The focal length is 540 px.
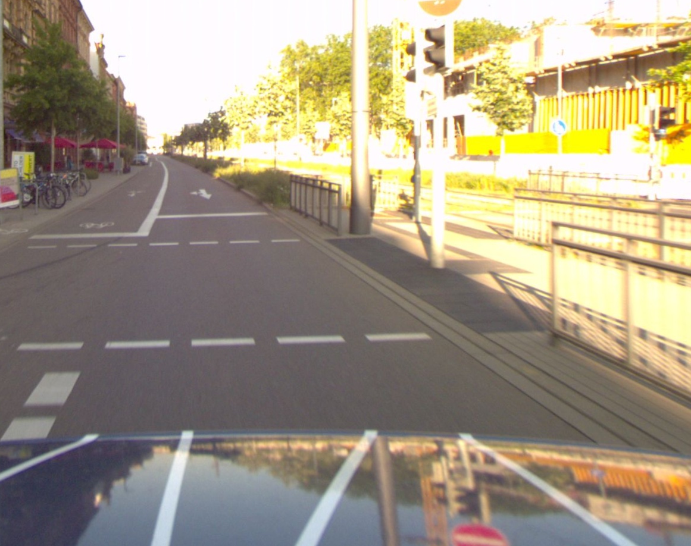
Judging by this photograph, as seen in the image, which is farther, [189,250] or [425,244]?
[189,250]

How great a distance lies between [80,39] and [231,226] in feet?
190

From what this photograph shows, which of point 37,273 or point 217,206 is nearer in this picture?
point 37,273

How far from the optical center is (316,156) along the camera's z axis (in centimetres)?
5507

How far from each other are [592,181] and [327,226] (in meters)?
15.7

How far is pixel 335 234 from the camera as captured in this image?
395 inches

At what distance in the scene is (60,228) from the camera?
11.5m

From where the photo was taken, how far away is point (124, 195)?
67.5 ft

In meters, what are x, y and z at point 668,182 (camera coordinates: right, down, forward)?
(9.84, -3.19, 20.93)

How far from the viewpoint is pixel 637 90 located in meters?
39.1

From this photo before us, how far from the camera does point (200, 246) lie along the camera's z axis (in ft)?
28.2

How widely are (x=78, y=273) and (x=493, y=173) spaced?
2028 cm

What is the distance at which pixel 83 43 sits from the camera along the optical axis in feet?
188

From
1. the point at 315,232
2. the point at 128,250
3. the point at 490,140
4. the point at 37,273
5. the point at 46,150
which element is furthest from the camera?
the point at 490,140

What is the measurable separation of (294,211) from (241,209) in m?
1.48

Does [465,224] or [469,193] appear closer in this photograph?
[465,224]

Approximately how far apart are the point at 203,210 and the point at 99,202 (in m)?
6.64

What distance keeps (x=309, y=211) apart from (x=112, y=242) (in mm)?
4480

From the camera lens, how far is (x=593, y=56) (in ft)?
134

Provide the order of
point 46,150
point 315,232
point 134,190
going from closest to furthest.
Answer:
point 315,232 < point 134,190 < point 46,150

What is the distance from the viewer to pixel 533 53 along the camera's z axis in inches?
1921

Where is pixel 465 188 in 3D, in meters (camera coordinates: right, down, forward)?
(4.35, -3.46, 23.44)

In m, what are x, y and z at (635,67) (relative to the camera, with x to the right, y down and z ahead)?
(17.36, -13.17, 38.67)
